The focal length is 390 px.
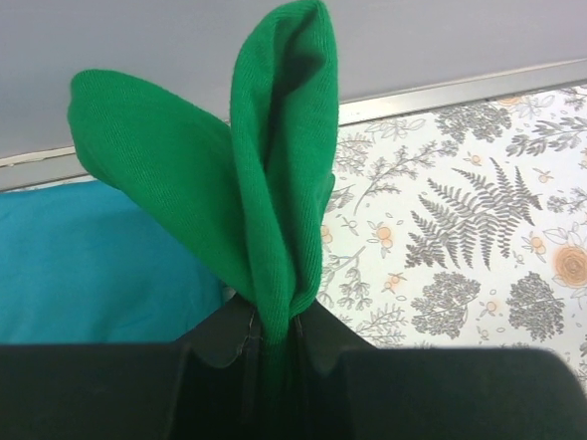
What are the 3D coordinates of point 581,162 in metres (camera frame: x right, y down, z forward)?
(0.296, -0.059, 0.408)

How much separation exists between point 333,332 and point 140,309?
0.858 ft

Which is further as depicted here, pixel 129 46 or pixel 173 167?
pixel 129 46

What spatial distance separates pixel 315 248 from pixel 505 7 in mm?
289

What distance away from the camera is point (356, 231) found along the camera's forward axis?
0.360m

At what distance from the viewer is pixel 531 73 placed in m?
0.417

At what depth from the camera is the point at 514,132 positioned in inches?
15.89

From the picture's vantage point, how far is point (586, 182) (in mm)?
404

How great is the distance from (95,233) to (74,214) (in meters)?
0.024

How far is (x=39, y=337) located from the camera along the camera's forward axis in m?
0.300

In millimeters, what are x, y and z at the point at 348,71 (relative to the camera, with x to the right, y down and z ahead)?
(46, -124, 329)

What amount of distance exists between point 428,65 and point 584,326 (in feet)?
0.941

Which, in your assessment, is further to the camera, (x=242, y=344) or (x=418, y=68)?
(x=418, y=68)

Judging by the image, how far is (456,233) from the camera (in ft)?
1.226

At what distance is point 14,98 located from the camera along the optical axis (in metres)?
0.251

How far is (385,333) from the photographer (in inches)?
13.64

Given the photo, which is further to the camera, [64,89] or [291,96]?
[64,89]
